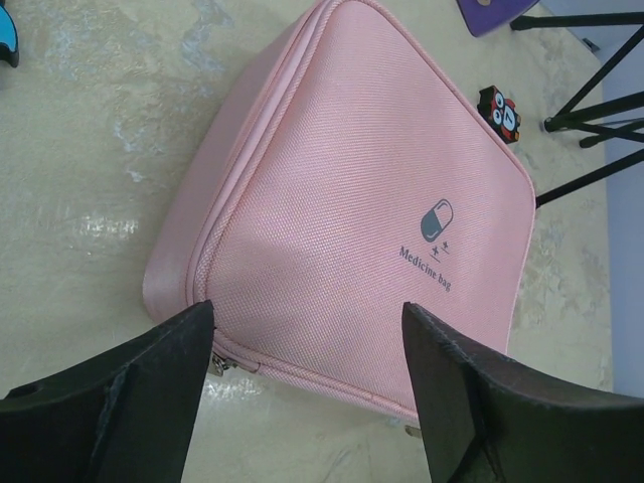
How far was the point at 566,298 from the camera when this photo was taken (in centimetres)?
59.2

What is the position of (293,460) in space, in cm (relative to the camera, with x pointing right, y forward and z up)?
(-2.7, 29.4, -16.3)

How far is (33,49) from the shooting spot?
0.694 feet

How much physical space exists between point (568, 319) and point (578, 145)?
0.292 meters

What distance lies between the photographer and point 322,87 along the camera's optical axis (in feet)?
0.673

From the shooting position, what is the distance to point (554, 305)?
0.567 meters

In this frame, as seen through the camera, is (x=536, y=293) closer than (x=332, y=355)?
No

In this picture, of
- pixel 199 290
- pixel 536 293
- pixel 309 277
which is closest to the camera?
pixel 199 290

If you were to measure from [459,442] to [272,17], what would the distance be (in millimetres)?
320

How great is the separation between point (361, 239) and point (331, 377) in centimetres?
7.4

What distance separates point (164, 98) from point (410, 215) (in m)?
0.174

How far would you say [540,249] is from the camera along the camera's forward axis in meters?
0.551

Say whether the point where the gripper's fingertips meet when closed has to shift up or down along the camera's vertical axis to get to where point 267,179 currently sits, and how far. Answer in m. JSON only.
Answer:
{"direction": "up", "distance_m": 0.055}

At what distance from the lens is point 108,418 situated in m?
0.076

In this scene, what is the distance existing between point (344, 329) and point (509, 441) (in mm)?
140

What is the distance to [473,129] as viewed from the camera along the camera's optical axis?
28.6cm

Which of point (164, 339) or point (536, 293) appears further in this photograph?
point (536, 293)

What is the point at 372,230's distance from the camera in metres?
0.216

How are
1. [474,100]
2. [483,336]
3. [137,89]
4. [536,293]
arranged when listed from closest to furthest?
1. [137,89]
2. [483,336]
3. [474,100]
4. [536,293]

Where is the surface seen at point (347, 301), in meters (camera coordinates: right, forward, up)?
(0.010, 0.204, -0.029)

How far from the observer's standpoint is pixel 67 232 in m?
0.216

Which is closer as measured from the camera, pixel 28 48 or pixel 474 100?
pixel 28 48

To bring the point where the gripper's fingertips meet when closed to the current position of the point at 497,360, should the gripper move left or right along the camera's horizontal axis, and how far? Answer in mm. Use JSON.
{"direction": "right", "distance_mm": 47}

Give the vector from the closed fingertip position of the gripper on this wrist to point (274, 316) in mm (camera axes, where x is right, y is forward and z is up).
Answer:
(-17, 33, -9)

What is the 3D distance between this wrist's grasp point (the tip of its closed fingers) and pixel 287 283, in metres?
0.038

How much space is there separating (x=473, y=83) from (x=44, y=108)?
0.437m

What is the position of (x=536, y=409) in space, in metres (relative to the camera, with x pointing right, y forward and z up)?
(0.030, 0.057, -0.024)
